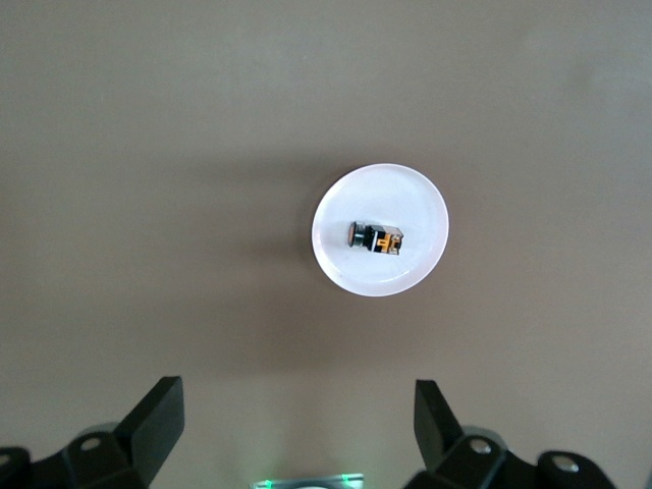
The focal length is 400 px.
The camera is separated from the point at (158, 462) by 13 centimetres.
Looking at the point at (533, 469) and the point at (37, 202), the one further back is the point at (37, 202).
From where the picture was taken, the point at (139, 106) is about 47 centimetres away.
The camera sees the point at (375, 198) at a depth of 52 centimetres.
